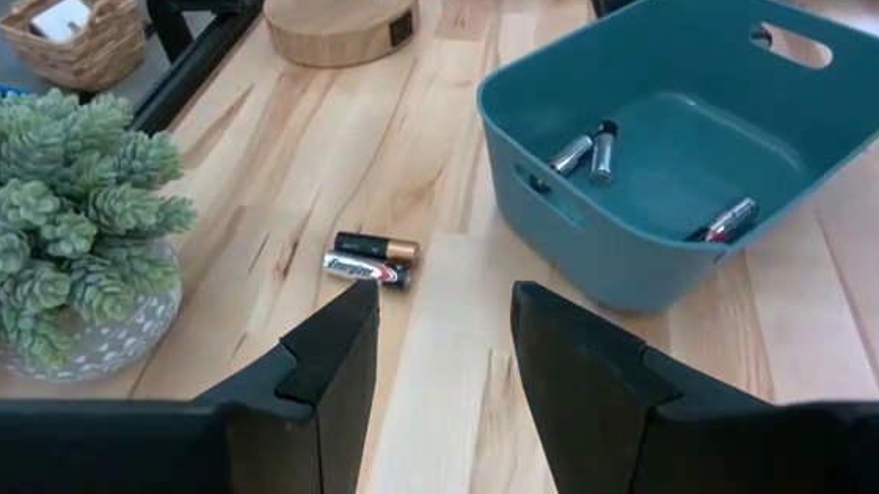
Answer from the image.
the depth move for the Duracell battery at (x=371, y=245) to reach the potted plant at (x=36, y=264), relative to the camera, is closer
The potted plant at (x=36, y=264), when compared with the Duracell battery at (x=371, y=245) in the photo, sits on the left.
